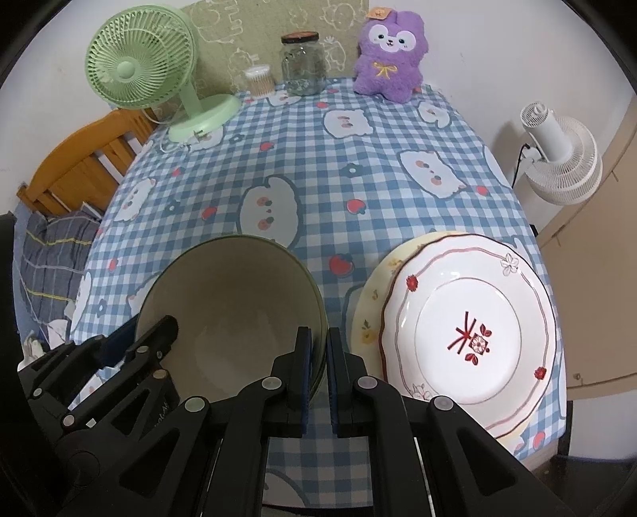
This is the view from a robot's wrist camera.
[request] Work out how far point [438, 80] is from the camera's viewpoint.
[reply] around 407 mm
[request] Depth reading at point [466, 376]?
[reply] around 166 mm
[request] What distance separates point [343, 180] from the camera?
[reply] around 295 mm
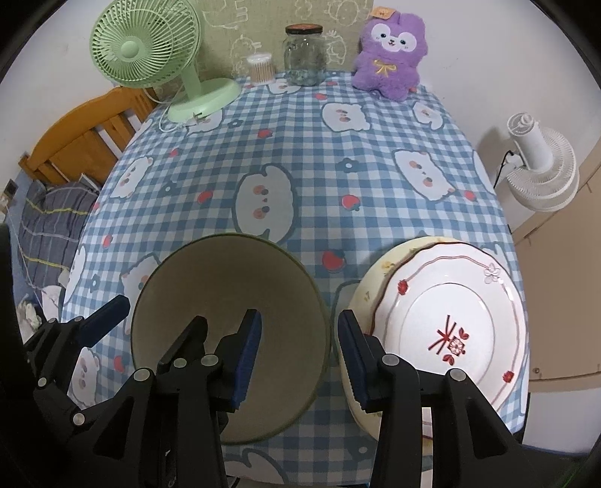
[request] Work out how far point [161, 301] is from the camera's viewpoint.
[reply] around 143 mm
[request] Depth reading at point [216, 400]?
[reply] around 61 mm
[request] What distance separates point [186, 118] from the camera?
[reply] around 354 mm
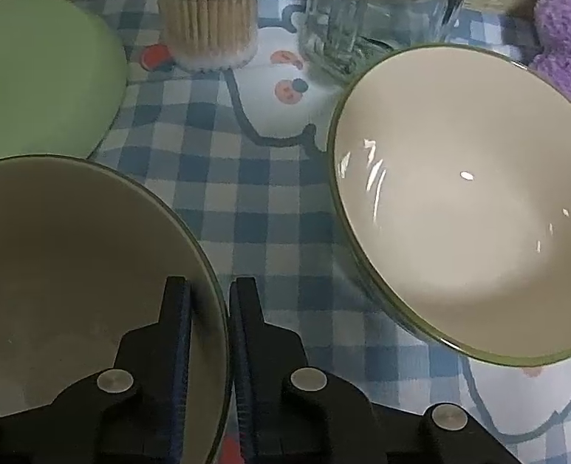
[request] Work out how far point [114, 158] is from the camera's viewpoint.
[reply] around 208 mm
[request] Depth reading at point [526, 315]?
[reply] around 146 mm
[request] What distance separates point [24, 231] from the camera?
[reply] around 140 mm
